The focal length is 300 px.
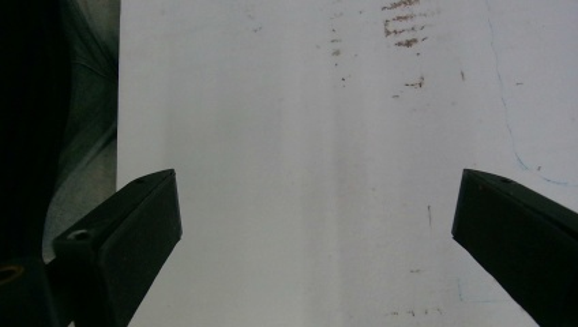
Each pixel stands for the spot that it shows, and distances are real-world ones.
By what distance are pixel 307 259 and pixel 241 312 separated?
6.0 cm

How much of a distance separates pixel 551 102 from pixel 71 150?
469mm

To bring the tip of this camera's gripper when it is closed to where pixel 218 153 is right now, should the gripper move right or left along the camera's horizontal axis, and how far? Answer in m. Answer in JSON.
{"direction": "left", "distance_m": 0.063}

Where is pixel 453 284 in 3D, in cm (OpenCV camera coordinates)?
(11.2, 8.2, 20.0)

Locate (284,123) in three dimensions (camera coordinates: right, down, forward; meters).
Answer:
(-0.003, -0.031, 0.229)

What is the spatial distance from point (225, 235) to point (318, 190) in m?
0.077

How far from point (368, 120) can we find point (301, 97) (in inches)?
2.12

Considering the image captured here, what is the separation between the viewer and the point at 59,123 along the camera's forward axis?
34.0 centimetres

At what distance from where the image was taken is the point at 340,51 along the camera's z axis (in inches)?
9.14

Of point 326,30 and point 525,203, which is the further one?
point 326,30

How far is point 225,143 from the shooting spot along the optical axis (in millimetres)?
231

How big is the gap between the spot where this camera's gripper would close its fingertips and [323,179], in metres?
0.108

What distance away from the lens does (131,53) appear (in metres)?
0.252

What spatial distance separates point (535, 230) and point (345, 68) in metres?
0.184

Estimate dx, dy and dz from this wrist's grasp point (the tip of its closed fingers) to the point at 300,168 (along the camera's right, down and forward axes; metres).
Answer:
(0.000, -0.003, 0.110)

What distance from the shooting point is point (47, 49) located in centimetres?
33.3

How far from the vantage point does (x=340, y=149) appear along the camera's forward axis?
221 mm

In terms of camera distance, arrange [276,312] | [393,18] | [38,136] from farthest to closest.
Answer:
[38,136] → [393,18] → [276,312]

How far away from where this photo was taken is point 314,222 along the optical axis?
0.215 metres

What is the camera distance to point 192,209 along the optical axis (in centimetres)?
22.7

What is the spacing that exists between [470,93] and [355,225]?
13.0cm

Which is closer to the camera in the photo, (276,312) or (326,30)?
(276,312)

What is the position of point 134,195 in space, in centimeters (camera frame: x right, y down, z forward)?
(-4.1, 0.9, 7.8)

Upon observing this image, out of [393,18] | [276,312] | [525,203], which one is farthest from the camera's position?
[393,18]

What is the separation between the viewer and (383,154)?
217 millimetres

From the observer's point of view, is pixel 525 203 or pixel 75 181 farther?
pixel 75 181

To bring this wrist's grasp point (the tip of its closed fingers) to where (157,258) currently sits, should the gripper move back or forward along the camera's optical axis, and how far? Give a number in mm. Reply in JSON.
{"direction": "back", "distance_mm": 31}
